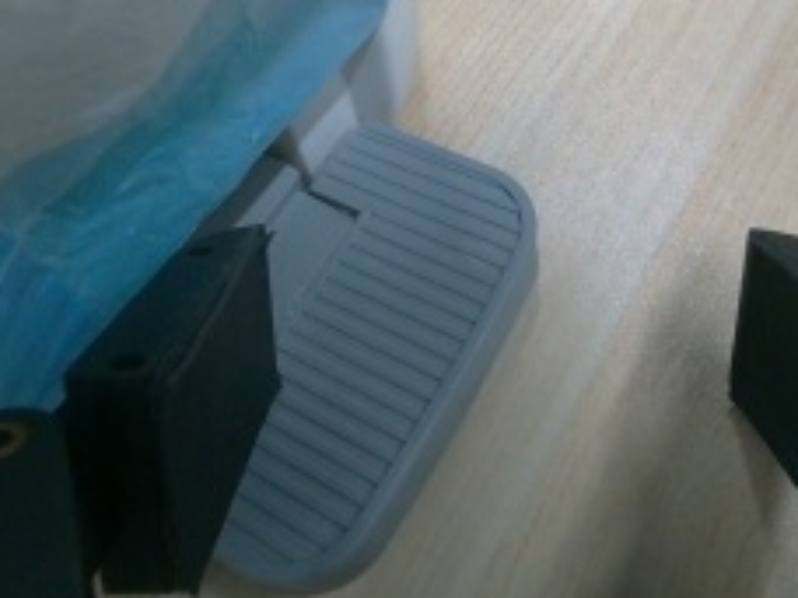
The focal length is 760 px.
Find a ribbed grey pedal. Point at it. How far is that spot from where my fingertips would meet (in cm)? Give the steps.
Where the fingertips would meet: at (513, 278), depth ≈ 11.4 cm
Ribbed grey pedal: at (404, 239), depth ≈ 12.0 cm
Forward = object depth - fingertip depth = 12.0 - 11.4 = 0.6 cm
Right of the fingertips ≈ -1.7 cm
Down from the fingertips ≈ -0.6 cm
Total distance = sqrt(forward^2 + right^2 + down^2) = sqrt(0.6^2 + (-1.7)^2 + (-0.6)^2) = 1.9 cm
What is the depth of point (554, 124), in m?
0.141
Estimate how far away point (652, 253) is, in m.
0.124
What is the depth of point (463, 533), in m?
0.104
